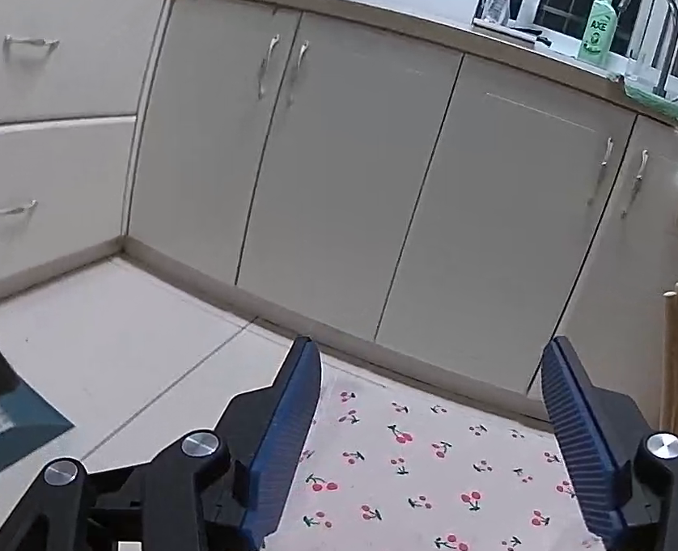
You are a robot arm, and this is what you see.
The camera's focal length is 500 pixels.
Prompt: I'd like to know the distance between point 637,19 and point 340,320. I need it in m. Leave out the unit.
Response: 1.357

Prompt: Which lies at the greater depth: point 502,96 or point 249,438?
Response: point 502,96

Prompt: Say the depth of point 618,185. I need it in m. Leave out the unit.
Response: 0.872

Prompt: How far does point 637,19 lie from the point of view of this shot? I need it in m. Leave out the unit.
Response: 1.275

Prompt: What's the distance from my viewpoint to point 340,320? I need it in m. Leave out the unit.
Response: 1.194

Prompt: Range to point 109,305? I need it in m. Leave out the unit.
Response: 1.137

Prompt: Estimate the true distance between point 229,277 and point 249,438. I need it in m. Leave out the unit.
Response: 1.202

